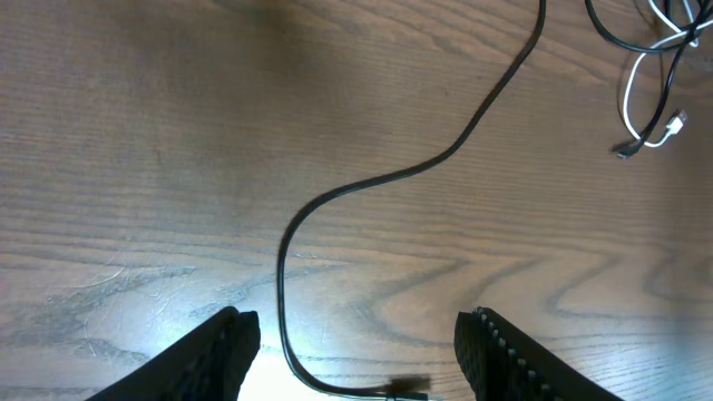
In the real scene, the surface at (466,296) and the surface at (324,328) are separated by 129mm, point to point.
Between the surface at (638,55) and the surface at (220,223), the distance is 461mm.
From the camera, the surface at (638,55) is more distant than the surface at (220,223) by 139mm.
